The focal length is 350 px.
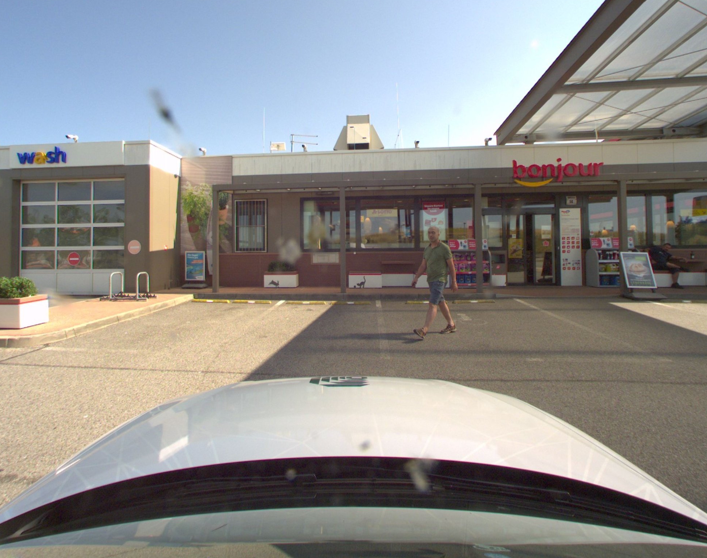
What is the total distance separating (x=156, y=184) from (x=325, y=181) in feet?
16.8

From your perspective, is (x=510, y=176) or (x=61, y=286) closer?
(x=510, y=176)

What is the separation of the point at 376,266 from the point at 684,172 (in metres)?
9.56

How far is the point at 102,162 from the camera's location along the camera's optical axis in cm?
956

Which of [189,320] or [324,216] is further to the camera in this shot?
[324,216]

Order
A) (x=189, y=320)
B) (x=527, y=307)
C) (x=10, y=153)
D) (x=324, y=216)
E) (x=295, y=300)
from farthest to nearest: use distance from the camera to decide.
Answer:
(x=324, y=216) > (x=10, y=153) > (x=295, y=300) > (x=527, y=307) > (x=189, y=320)

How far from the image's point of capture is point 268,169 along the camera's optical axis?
1126cm

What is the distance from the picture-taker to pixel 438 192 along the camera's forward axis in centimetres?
1115

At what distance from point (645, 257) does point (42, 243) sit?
18.4 meters

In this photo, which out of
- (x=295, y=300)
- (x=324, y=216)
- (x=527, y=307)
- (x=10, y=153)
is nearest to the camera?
(x=527, y=307)

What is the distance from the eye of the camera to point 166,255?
10.7 meters

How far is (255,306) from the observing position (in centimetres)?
881

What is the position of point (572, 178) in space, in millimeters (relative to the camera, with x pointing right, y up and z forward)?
(5750, 2655, 9448)

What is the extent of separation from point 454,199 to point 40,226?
45.1 ft

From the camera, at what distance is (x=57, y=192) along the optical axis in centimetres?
1210

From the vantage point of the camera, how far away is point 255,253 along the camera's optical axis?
1140cm

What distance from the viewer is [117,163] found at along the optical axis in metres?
9.55

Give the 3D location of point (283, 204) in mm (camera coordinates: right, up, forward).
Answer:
(-2344, 2422, 11310)

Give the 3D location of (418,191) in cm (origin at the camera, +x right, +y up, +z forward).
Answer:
(202, 279, 1117)

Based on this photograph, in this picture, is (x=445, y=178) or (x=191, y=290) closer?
(x=445, y=178)

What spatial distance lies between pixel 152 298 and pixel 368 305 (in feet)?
18.0

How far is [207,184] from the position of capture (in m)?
11.3

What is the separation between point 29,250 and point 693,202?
982 inches
